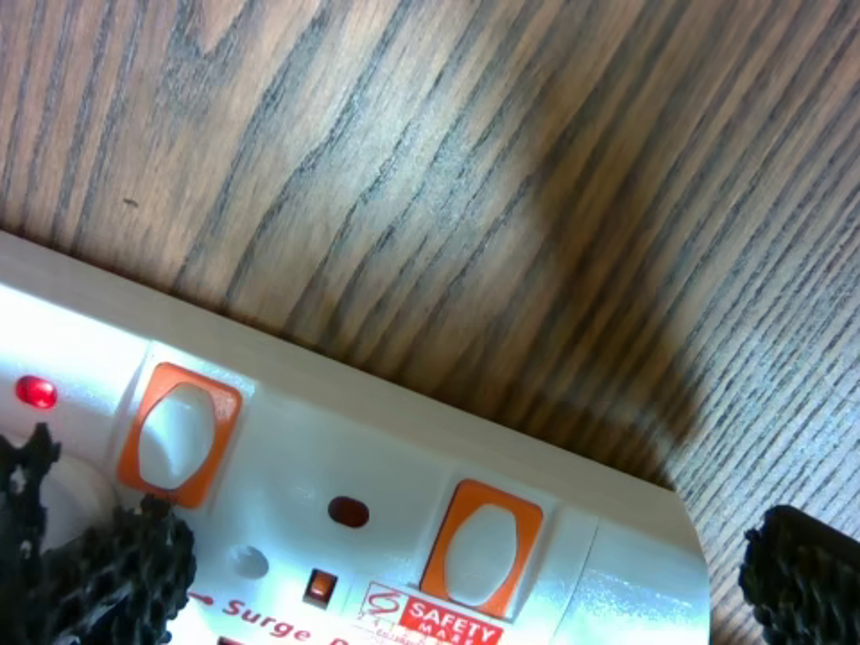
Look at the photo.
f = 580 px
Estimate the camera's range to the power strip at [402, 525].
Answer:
approximately 9.7 cm
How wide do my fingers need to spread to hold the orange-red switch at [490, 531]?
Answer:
approximately 1.6 cm
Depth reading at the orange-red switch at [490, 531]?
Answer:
approximately 9.7 cm
